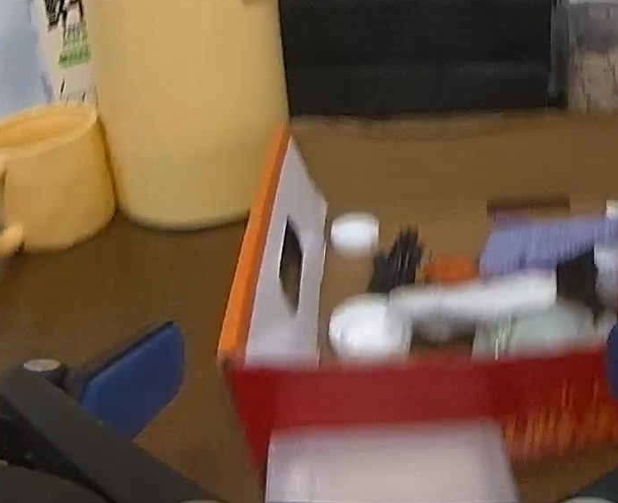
### How far away from the viewer does the surface at x=13, y=38 sit?
Around 668 mm.

### Distance of the surface at x=429, y=61 relative to the surface at x=269, y=367?
Around 381 mm.

### Distance of the surface at x=269, y=367 from the lens?
Around 225 mm.

